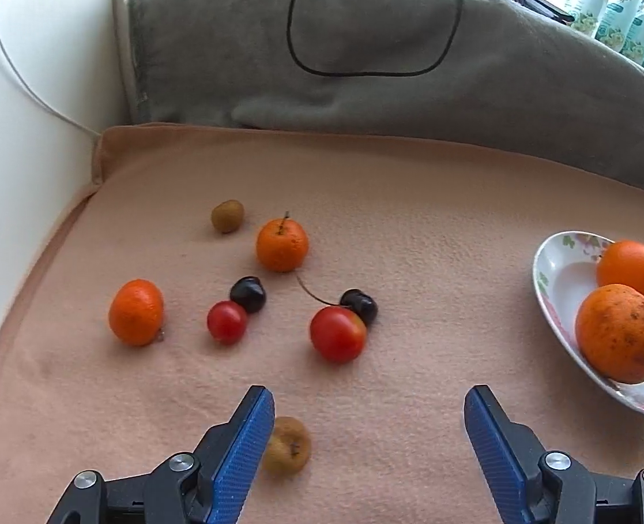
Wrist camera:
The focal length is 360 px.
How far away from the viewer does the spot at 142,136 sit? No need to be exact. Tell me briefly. The estimated depth of the spot at 142,136 from the camera is 34 cm.
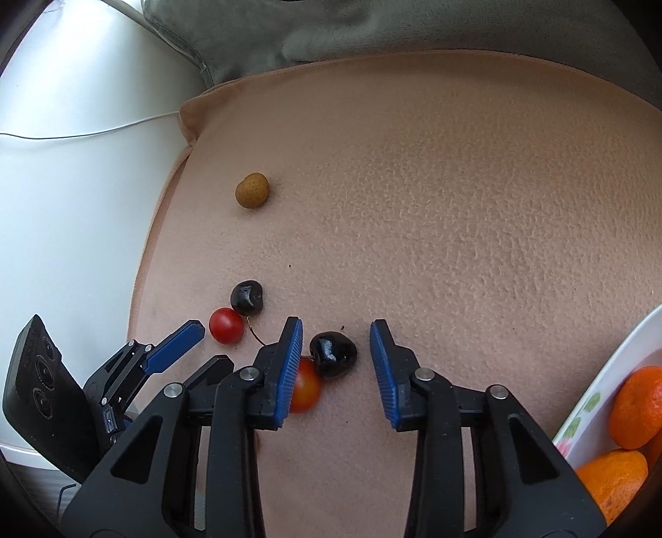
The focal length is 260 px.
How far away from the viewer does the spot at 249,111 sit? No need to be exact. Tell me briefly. The estimated depth of the spot at 249,111 from the camera is 23 cm.
